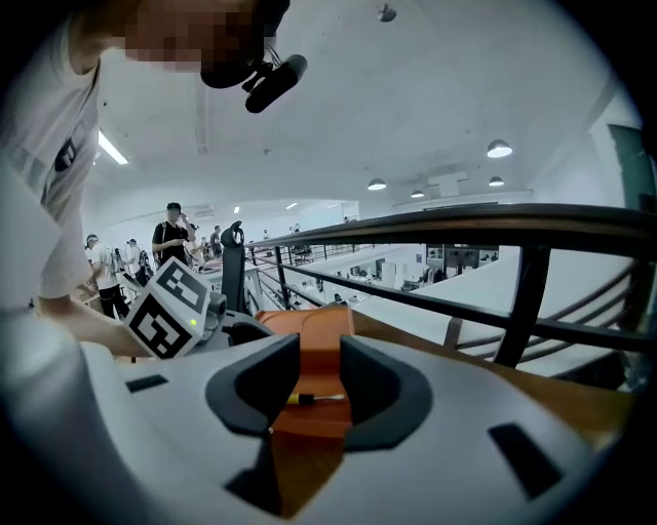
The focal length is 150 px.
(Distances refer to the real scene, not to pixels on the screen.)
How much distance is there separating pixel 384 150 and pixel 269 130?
261.8 cm

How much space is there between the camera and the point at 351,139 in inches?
111.44

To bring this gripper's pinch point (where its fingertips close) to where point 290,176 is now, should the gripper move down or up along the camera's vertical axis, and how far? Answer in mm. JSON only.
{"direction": "up", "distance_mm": 2121}

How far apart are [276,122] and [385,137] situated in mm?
2248

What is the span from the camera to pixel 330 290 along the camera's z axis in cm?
501.2

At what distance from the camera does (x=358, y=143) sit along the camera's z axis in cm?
293.8

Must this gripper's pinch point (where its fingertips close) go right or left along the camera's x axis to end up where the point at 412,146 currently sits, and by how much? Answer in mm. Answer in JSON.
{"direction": "right", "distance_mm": 2094}

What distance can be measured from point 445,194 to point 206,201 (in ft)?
21.376

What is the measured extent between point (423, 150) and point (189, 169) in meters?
5.283

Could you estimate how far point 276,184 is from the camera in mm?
3479

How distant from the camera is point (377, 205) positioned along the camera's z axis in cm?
556.8

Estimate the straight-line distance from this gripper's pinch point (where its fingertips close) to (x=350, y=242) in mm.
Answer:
392

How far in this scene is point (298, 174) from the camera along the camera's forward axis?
3.563 metres

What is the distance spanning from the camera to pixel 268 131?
2.373 m

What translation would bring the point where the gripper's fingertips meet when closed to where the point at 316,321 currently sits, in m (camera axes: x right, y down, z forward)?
(-0.007, 0.076, 0.210)

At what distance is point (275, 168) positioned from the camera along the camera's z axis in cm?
321.5

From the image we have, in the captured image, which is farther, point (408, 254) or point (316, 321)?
point (408, 254)

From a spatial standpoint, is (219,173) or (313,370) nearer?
(313,370)

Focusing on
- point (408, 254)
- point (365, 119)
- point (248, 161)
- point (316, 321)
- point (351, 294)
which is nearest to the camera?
point (316, 321)

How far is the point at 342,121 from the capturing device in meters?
2.312

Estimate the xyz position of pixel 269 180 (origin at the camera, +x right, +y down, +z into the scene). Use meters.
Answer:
(-1.280, -1.901, 3.345)

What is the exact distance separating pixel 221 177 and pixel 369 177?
4115 mm

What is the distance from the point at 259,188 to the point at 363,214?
356.6 centimetres

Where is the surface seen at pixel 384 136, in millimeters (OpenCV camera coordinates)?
(1307, -2661, 2679)

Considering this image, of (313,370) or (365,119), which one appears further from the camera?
(365,119)

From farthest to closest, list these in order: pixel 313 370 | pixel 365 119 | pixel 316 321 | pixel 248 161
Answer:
pixel 248 161, pixel 365 119, pixel 316 321, pixel 313 370

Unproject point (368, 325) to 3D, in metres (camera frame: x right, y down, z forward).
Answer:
(0.110, 0.160, 0.358)
